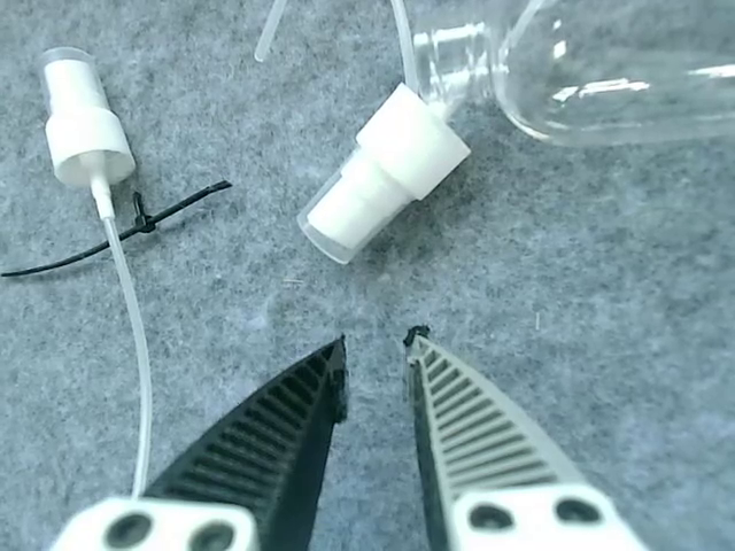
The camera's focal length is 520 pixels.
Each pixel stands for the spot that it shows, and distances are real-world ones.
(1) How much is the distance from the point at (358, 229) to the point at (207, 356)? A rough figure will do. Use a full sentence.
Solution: The distance of the point at (358, 229) from the point at (207, 356) is about 7 cm.
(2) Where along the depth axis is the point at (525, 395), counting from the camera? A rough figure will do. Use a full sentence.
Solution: Measured from the camera, the point at (525, 395) is 13 cm away.
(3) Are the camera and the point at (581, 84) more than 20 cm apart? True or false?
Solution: False.
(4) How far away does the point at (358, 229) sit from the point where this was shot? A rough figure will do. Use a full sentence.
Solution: The range from the camera to the point at (358, 229) is 13 cm.
